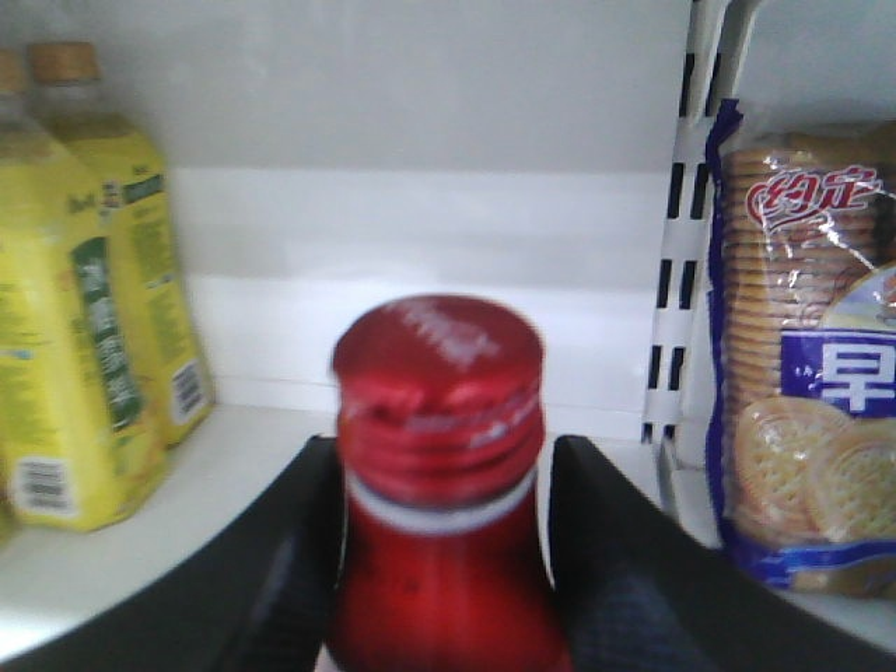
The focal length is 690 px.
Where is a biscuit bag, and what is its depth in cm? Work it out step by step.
Position in the image: (801, 441)
Edge pixels: (801, 132), (801, 588)
Span in pixels = 588 - 132 = 456 px
Real span: about 19.4 cm
Depth = focal length * real span / span in pixels = 690 * 19.4 / 456 = 29.4 cm
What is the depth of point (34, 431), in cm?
31.7
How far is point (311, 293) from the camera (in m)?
0.421
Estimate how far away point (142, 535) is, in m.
0.344
